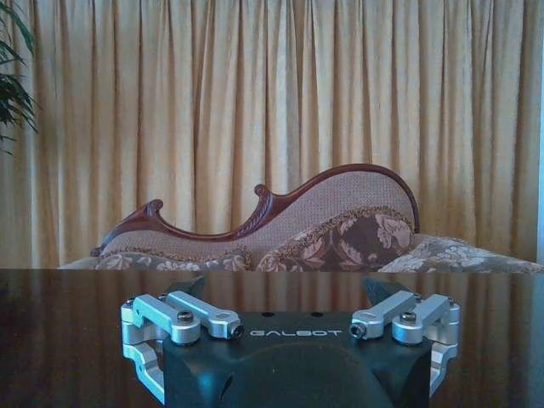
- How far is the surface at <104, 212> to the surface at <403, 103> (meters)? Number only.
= 2.197
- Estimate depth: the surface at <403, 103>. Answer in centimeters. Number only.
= 224.3
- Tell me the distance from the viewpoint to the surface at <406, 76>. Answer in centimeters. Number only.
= 223.3
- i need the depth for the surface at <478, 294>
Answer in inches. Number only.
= 17.0
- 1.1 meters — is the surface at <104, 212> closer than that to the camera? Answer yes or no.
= No.
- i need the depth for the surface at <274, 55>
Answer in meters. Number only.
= 2.229
